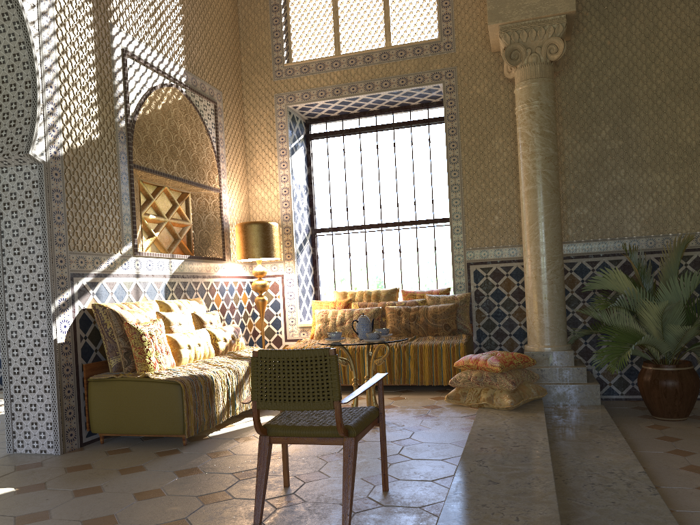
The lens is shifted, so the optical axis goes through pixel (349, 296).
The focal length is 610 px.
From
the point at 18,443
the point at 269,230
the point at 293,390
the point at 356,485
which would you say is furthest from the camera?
the point at 269,230

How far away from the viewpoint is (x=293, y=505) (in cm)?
452

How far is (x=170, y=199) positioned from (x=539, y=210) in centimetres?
554

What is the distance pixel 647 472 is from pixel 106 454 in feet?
18.1

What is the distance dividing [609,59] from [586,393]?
17.1 ft

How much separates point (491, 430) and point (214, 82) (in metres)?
7.27

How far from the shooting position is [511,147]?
32.4 ft

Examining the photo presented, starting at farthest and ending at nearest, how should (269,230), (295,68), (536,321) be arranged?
(295,68)
(269,230)
(536,321)

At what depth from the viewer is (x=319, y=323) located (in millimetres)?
10071

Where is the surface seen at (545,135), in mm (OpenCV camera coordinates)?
(2868, -2352, 8864)

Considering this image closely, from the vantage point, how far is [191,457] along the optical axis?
605cm

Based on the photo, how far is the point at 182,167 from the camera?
9.04 meters

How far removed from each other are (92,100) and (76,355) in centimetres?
302

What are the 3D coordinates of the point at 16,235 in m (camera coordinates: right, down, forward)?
(-3.59, -0.65, 6.50)

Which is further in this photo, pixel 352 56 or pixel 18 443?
pixel 352 56

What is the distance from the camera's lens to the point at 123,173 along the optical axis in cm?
769

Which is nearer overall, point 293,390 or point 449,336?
point 293,390

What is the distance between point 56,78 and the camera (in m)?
6.65

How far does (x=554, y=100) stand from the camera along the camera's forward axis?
8.98m

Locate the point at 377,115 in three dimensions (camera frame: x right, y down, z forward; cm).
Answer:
(53, -353, 1186)

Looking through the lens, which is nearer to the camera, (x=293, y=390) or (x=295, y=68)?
(x=293, y=390)

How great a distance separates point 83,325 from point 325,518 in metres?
4.07

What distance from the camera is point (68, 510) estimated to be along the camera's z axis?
467cm
